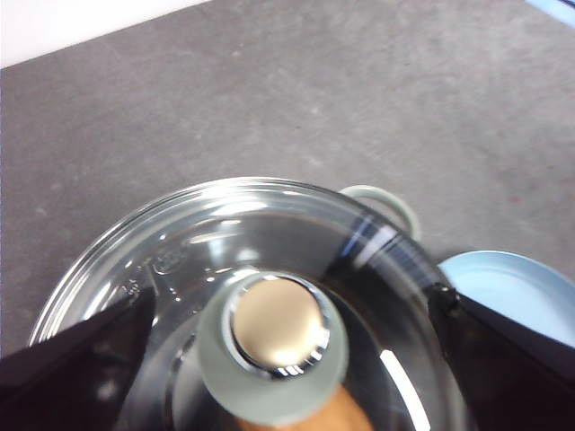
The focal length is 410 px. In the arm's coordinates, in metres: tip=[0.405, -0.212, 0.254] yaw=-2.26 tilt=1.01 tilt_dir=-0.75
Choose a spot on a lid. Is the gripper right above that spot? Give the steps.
Lid: at (350, 278)
Going straight down, the gripper lands at: (284, 349)
Offset right in the image ≈ 0.053 m
Offset up in the image ≈ 0.085 m
Image right, in the arm's axes = (cos(yaw), sin(yaw)) = (cos(-2.26), sin(-2.26)) = (-0.636, -0.772)
Image up, in the arm's axes = (-sin(yaw), cos(yaw)) = (0.772, -0.636)
Move = offset right × image right + offset up × image up = 0.053 × (-0.636, -0.772) + 0.085 × (0.772, -0.636) = (0.032, -0.095) m
New position = tip + move = (0.405, -0.212) + (0.032, -0.095) = (0.437, -0.307) m
Length of the move = √(0.032² + (-0.095)²) = 0.100 m
Lined up (within 0.02 m)? 0.100 ≥ 0.02, so no
